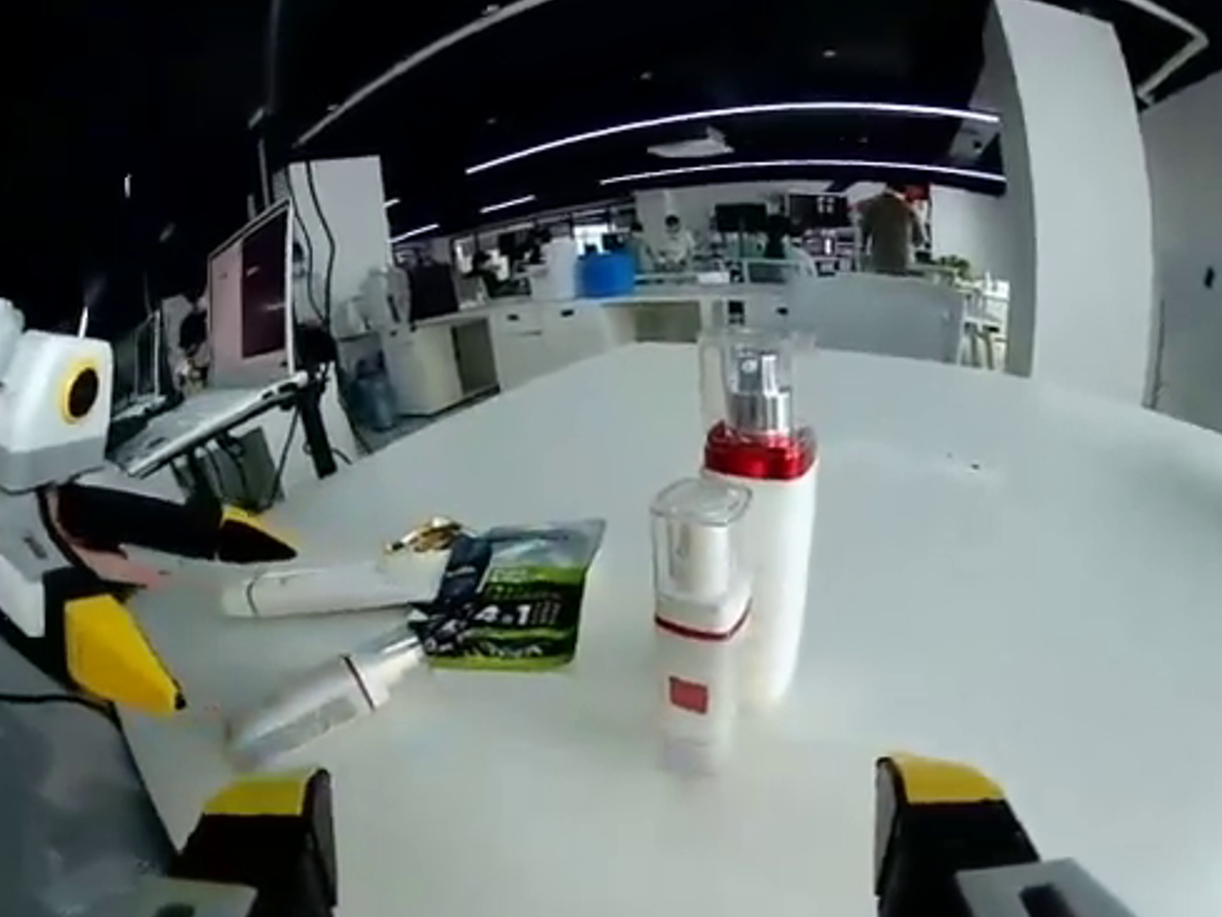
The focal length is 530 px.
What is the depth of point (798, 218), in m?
4.02
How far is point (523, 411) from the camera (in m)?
0.74
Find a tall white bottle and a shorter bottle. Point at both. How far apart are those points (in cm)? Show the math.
Tall white bottle: at (760, 438), depth ≈ 17.1 cm
Shorter bottle: at (698, 580), depth ≈ 15.6 cm
Gap in the image plane ≈ 5.3 cm
Depth gap = 17.1 - 15.6 = 1.5 cm
Total distance = √(gap in the image plane² + depth gap²) = √(5.3² + 1.5²) = 5.5 cm
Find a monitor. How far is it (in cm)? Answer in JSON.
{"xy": [248, 268], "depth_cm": 54.9}
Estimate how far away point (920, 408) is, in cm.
59.1
